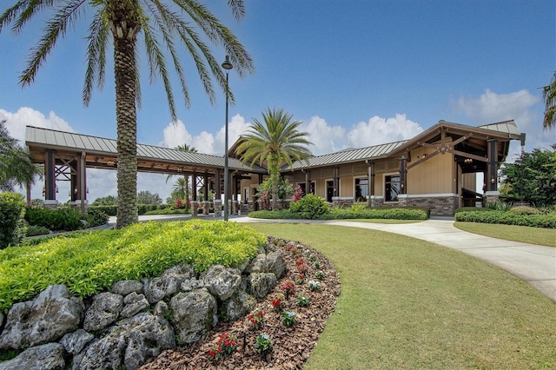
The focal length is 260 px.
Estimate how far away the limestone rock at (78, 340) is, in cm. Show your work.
Edge pixels: (67, 353), (89, 332)
Actual size ≈ 32.0 cm
Size in pixels = √((89 - 67)² + (353 - 332)²) = 30 px
Distance = focal length · actual size / size in pixels = 260 · 32.0 / 30 = 277.3 cm
